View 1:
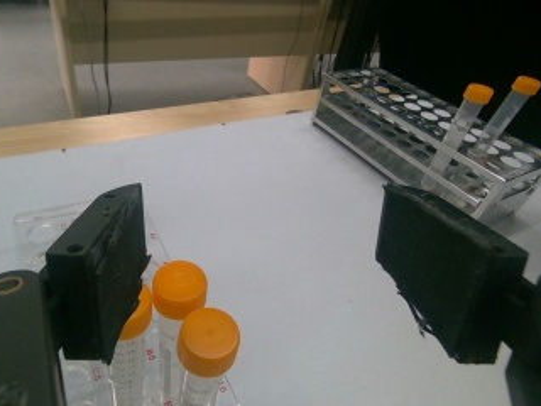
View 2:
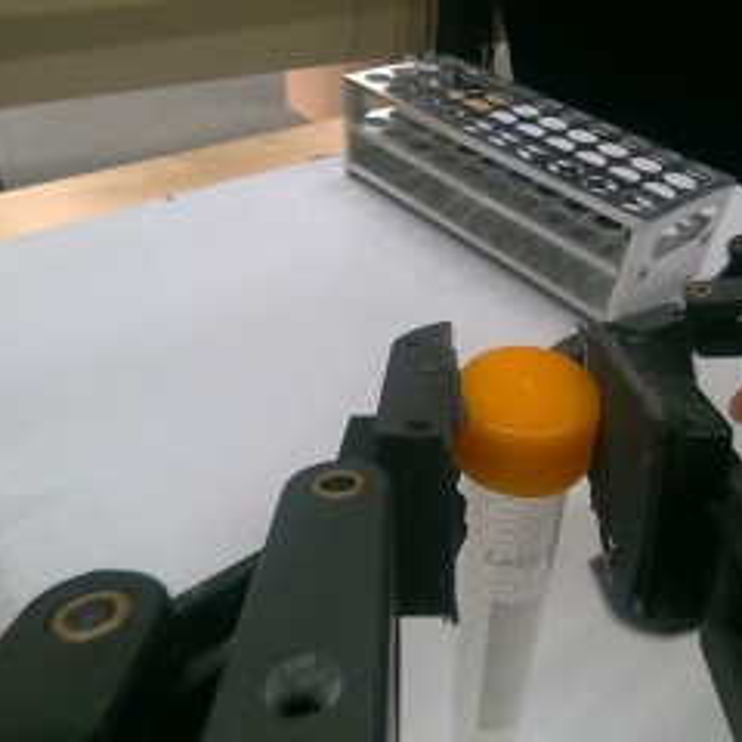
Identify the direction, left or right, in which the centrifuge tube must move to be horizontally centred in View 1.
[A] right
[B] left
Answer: [A]
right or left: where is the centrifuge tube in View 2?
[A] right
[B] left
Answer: [A]
